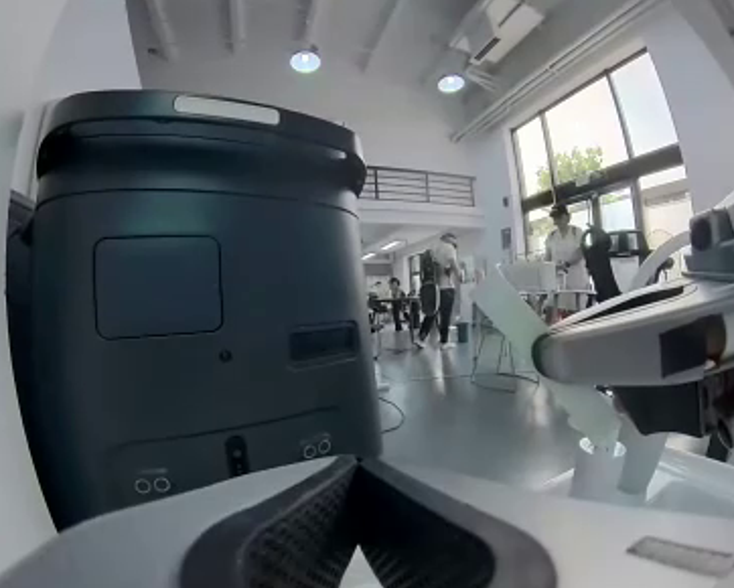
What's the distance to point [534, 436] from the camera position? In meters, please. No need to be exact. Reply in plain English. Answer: It's roughly 1.5 m from the lens.
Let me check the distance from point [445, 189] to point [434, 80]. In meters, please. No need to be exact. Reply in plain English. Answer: About 2.4 m apart.
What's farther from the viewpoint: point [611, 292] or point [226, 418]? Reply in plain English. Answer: Point [611, 292] is further.
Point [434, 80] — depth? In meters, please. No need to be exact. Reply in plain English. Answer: It's roughly 5.7 m from the lens.
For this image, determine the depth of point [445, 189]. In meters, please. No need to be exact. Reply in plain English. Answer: Looks like 6.7 m.
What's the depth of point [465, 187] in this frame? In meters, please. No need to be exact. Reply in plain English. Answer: 6.9 m from the camera.
